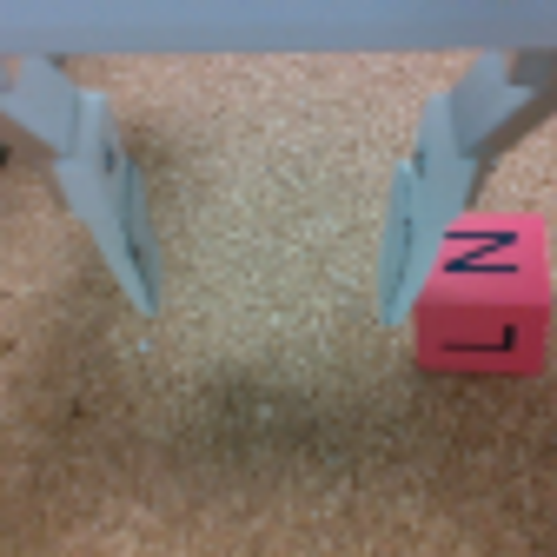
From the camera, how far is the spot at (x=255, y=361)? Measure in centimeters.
22.5 cm.
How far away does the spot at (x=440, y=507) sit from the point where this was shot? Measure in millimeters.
184 mm.
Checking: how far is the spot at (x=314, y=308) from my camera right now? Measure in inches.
9.3 in.
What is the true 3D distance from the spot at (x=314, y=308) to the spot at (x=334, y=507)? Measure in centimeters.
7.0 cm.
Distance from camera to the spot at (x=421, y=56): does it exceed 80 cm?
No.
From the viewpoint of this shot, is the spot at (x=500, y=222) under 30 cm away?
Yes.
